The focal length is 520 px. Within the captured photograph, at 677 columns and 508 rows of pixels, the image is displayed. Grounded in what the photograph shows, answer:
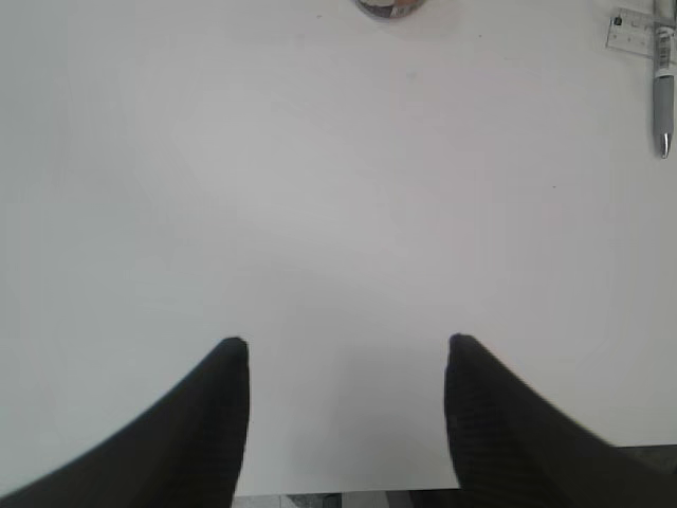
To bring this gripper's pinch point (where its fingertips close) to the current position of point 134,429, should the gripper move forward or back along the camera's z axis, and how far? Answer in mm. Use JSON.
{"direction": "back", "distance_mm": 40}

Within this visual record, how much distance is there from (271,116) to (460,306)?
184 mm

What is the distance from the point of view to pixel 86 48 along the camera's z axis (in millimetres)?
350

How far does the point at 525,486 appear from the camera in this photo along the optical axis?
0.249ft

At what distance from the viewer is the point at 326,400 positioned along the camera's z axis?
35.7cm

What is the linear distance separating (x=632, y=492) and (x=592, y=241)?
33.3cm

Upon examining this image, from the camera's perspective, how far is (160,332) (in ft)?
1.154

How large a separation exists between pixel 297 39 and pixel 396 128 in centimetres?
9.0

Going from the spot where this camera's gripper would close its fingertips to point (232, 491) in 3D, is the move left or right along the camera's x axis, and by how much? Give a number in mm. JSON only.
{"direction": "left", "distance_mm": 24}

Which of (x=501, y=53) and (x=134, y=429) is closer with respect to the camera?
(x=134, y=429)

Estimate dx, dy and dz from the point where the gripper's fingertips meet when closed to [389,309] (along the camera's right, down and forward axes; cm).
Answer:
(3.3, 1.9, 23.8)

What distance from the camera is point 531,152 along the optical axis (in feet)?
1.186

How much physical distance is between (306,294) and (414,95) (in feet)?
0.509

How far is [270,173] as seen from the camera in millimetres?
354

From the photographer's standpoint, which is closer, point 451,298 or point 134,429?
point 134,429

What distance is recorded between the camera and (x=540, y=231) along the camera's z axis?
0.362 m

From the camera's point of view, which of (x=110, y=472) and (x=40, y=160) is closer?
(x=110, y=472)

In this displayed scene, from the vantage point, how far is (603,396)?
14.39 inches

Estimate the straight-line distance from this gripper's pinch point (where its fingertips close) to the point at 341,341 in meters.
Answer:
0.240

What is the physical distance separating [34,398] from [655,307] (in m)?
0.427

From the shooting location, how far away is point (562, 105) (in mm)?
362

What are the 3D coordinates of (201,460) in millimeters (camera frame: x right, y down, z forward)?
(-22, 35, 83)

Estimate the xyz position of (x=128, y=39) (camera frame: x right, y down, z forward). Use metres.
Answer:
(-0.141, -0.132, 0.351)

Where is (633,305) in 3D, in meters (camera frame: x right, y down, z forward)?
(0.205, 0.048, 0.366)

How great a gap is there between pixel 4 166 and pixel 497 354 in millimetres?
355
